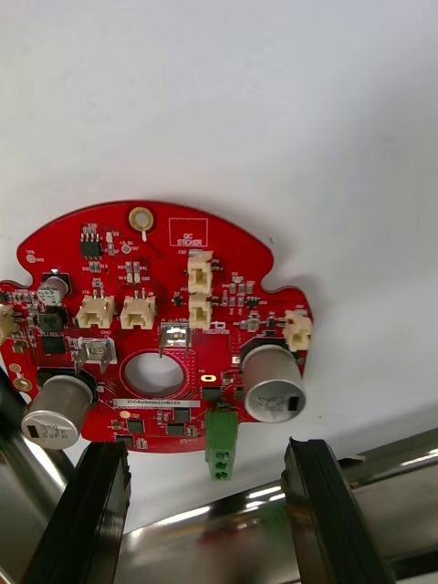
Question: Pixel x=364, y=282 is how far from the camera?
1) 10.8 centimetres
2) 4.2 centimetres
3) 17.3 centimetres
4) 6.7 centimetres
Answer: 1) 10.8 centimetres

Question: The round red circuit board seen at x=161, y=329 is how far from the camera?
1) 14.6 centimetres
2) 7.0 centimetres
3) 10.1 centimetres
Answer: 3) 10.1 centimetres

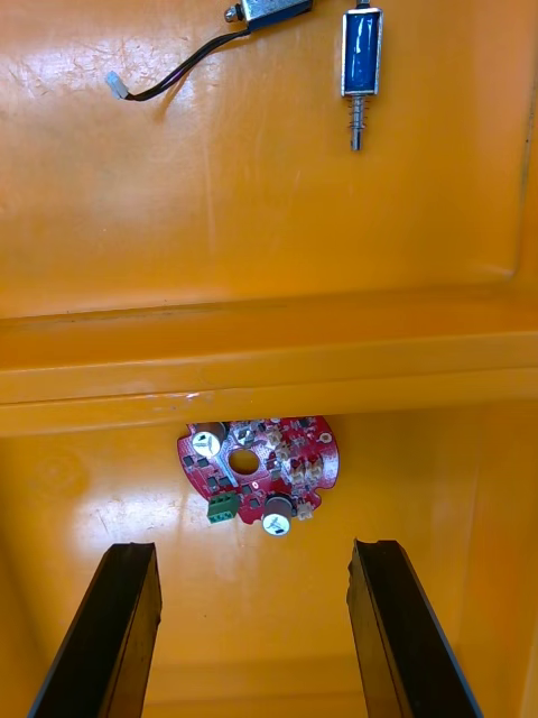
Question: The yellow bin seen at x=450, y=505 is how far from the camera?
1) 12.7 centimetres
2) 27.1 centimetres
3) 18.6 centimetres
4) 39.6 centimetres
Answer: 2) 27.1 centimetres

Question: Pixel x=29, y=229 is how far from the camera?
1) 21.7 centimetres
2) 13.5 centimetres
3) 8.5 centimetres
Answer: 1) 21.7 centimetres

